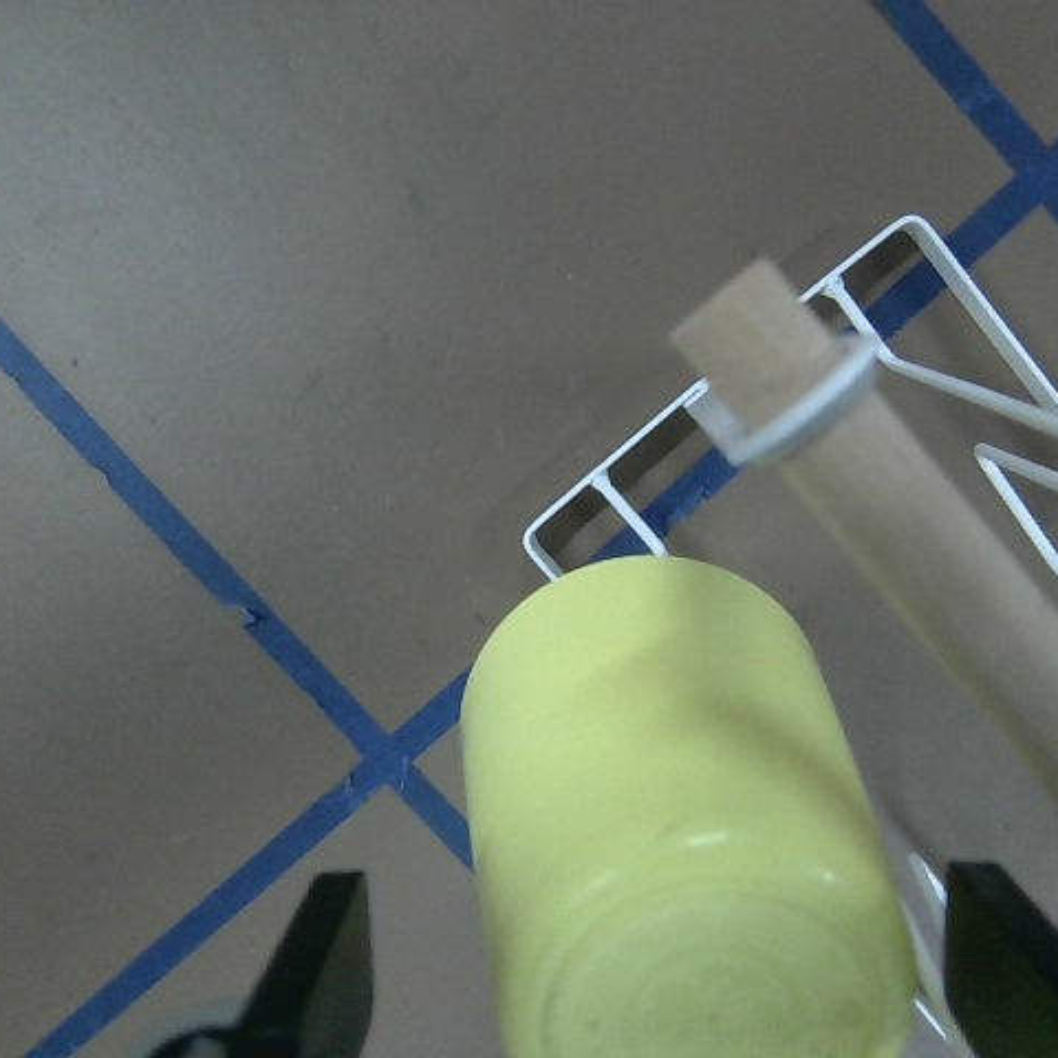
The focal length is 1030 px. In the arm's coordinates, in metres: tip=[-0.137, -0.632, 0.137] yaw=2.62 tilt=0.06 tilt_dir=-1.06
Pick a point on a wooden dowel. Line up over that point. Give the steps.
Wooden dowel: pixel (922, 505)
Spot straight below the gripper: (650, 898)
Error right in the picture ≈ 0.028 m
Error up in the picture ≈ 0.063 m
Picture right, in the arm's axes = (cos(yaw), sin(yaw)) = (cos(2.62), sin(2.62)) = (-0.867, 0.498)
Picture up, in the arm's axes = (-sin(yaw), cos(yaw)) = (-0.498, -0.867)
Move = error right × picture right + error up × picture up = 0.028 × (-0.867, 0.498) + 0.063 × (-0.498, -0.867) = (-0.056, -0.041) m
Goal = tip + move = (-0.137, -0.632) + (-0.056, -0.041) = (-0.193, -0.673) m
Distance to move = √((-0.056)² + (-0.041)²) = 0.069 m
Already lined up (within 0.02 m)? 0.069 ≥ 0.02, so no
